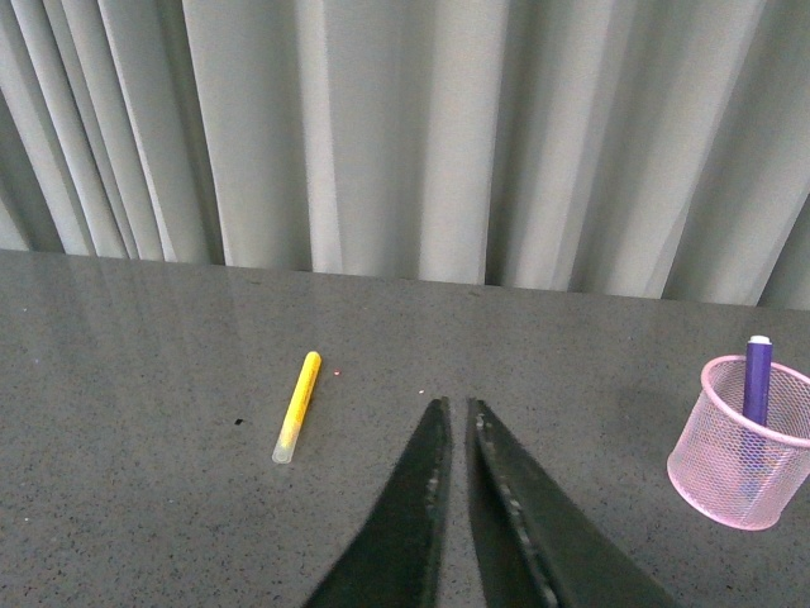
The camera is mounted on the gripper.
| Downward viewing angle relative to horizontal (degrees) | 30 degrees |
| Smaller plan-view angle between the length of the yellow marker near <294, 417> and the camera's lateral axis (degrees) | 86 degrees |
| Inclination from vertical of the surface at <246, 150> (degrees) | 6 degrees |
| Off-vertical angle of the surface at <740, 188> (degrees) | 3 degrees |
